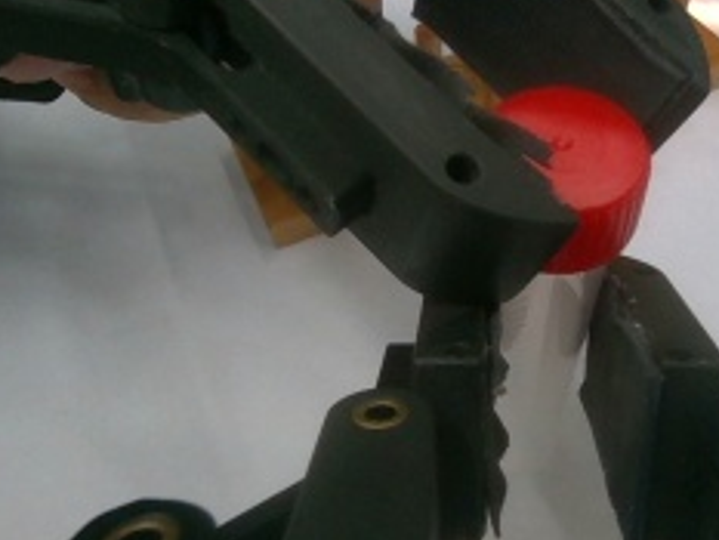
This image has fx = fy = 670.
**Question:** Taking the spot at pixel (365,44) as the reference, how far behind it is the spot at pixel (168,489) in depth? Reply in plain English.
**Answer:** Estimated 135 millimeters.

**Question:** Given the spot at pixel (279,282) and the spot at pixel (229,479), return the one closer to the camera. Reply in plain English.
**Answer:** the spot at pixel (229,479)

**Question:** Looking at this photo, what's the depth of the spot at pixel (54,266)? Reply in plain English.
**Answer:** Roughly 291 millimeters.

